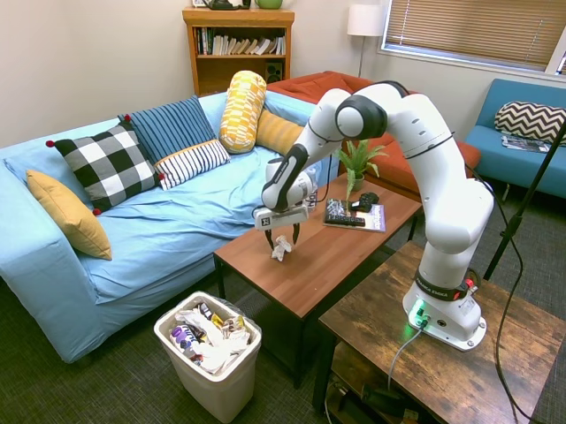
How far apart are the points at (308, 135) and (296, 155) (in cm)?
6.1
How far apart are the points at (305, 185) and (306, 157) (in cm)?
17.4
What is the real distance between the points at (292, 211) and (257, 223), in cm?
13.2
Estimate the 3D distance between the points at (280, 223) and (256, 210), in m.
0.104
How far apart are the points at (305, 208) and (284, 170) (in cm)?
28.9
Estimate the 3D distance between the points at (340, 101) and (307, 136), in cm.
13.6
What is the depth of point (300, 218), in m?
1.291
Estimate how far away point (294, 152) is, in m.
0.976
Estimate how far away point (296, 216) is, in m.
1.284
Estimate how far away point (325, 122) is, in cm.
91.1
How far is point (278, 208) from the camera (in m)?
1.078
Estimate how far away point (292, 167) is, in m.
0.994
